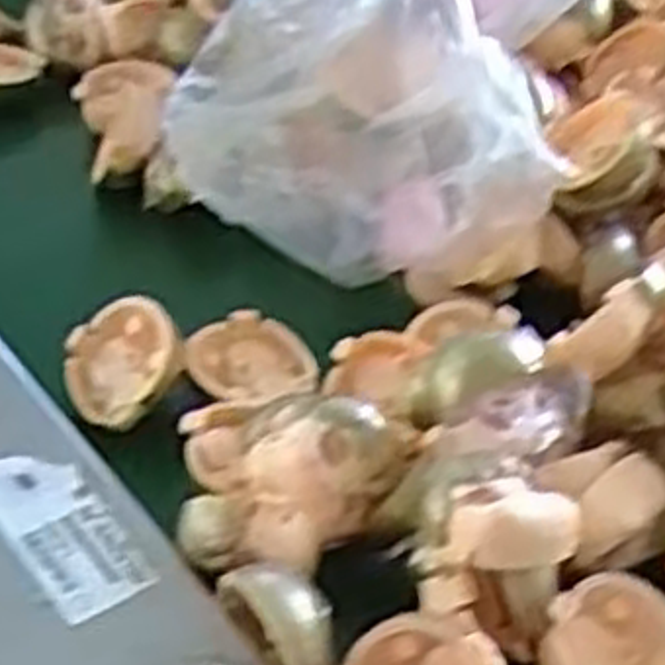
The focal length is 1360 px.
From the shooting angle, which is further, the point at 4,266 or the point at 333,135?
the point at 4,266

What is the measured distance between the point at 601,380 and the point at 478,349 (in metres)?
0.06

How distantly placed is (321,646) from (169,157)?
255 mm

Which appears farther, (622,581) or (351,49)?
(351,49)

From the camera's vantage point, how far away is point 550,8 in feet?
1.93

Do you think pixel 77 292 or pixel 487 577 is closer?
pixel 487 577

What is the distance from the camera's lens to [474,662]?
40.6 centimetres

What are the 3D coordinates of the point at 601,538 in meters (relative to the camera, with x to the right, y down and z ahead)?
(0.086, 0.066, 0.438)

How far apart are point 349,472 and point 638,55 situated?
0.28 meters

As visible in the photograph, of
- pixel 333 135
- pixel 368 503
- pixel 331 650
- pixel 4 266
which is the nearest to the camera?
pixel 331 650

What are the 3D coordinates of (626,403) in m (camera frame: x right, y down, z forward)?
(0.107, 0.026, 0.493)

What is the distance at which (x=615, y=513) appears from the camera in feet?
1.45

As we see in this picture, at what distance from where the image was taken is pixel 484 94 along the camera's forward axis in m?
0.54

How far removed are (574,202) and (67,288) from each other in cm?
24.6

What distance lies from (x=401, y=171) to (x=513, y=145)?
50 millimetres

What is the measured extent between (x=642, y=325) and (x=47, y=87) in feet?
1.17

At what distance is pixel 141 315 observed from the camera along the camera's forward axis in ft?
1.73

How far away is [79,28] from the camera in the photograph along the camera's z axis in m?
0.73

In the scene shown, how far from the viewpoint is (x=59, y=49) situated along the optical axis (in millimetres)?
714

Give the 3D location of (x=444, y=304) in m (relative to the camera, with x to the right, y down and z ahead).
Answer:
(0.045, -0.011, 0.543)

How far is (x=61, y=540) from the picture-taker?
1.469 feet

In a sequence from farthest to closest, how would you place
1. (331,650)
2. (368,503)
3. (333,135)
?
(333,135) > (368,503) > (331,650)

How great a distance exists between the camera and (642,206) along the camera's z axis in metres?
0.59
